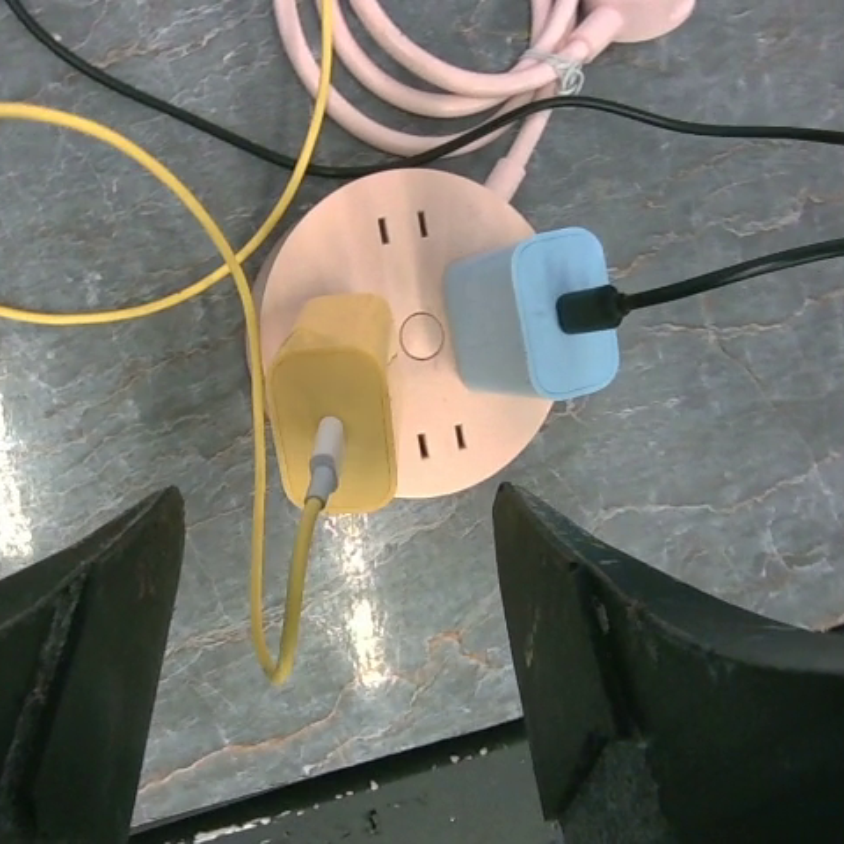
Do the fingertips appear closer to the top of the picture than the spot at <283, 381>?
No.
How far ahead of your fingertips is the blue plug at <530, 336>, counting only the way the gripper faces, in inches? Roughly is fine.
Estimated 2in.
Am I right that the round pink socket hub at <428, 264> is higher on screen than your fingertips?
Yes.
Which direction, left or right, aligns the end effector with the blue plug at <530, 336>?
Easy: right.
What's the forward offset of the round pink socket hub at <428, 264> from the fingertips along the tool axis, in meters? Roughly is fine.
That'd be 0.09m.
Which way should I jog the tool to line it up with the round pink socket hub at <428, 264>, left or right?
That's right.
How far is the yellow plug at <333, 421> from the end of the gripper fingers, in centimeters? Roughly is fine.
2cm.
